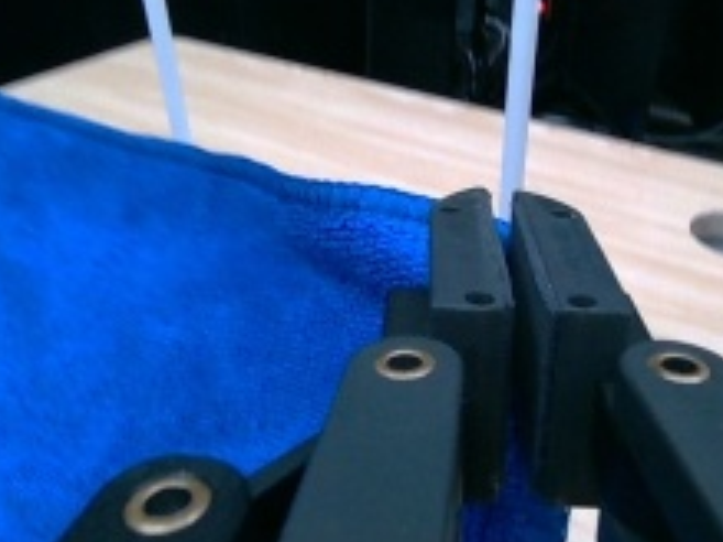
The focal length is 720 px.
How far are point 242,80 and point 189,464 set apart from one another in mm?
573

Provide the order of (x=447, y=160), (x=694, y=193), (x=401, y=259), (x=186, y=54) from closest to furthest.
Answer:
(x=401, y=259)
(x=694, y=193)
(x=447, y=160)
(x=186, y=54)

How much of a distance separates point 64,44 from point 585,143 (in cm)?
120.9

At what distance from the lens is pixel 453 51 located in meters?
1.629

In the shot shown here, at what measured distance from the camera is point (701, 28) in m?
1.776

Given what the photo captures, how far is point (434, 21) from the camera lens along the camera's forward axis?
1.568 meters

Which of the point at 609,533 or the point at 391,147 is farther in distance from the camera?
the point at 391,147

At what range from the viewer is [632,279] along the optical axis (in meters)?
0.355

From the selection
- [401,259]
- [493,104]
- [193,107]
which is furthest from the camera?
[493,104]

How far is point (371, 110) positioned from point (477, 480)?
48.5cm

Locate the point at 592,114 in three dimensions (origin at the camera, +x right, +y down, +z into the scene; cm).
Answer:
(65.3, -44.2, 194.1)

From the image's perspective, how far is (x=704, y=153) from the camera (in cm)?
179.3

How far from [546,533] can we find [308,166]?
395 millimetres

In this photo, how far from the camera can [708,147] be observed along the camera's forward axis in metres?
1.817

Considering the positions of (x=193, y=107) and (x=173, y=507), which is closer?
(x=173, y=507)

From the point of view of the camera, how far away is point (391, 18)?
5.316 feet

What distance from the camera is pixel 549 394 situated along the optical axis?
77 mm

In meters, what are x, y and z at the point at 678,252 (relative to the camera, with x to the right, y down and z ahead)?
(0.171, -0.010, 0.371)

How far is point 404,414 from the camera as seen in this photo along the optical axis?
2.53 inches

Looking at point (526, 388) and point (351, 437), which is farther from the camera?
point (526, 388)

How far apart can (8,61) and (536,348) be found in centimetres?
146.5

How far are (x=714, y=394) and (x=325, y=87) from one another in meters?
0.549

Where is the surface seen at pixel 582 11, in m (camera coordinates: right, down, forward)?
(0.605, -0.708, 1.864)
